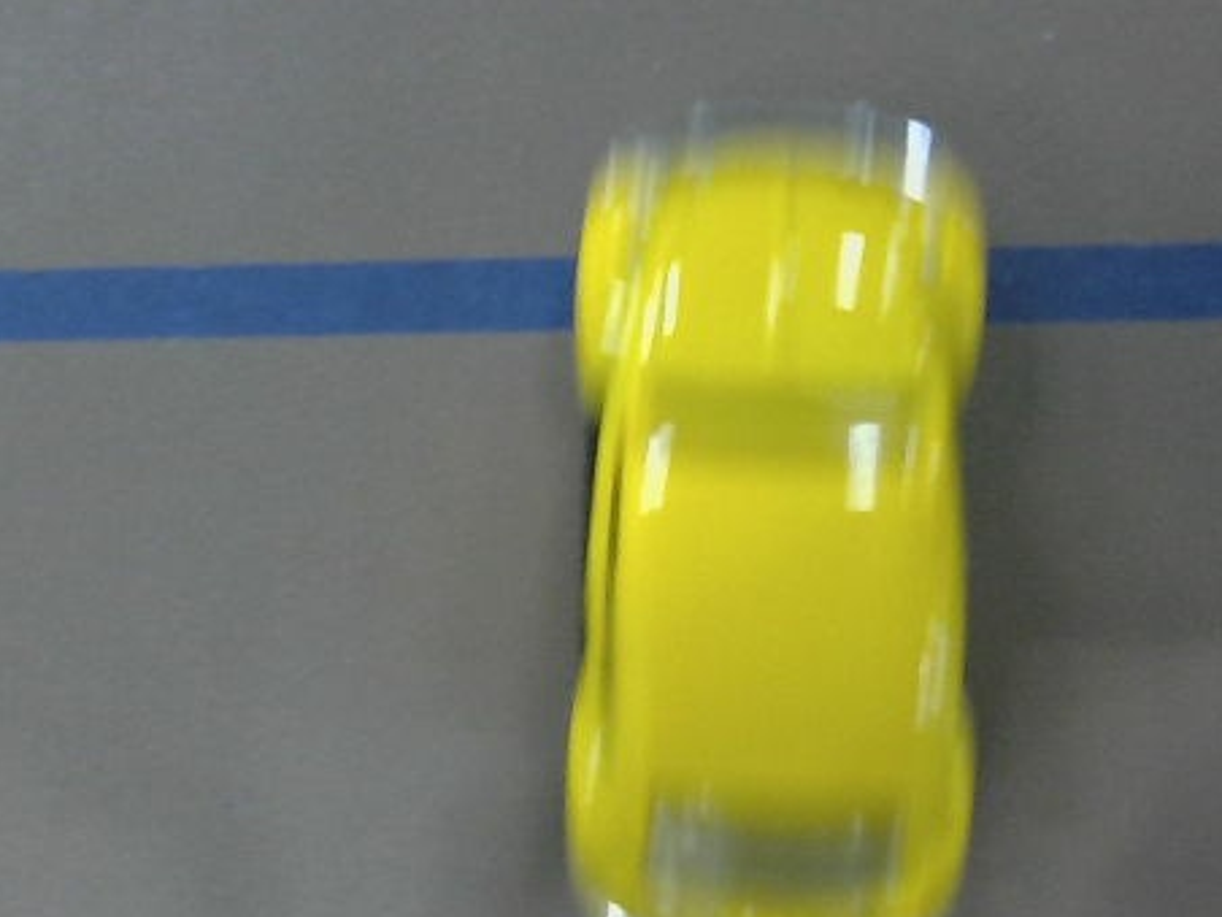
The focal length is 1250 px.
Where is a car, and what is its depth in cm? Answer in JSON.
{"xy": [779, 304], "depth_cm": 13.1}
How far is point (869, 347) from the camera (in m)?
0.131
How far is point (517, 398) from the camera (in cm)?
17.3
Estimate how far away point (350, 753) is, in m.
0.172
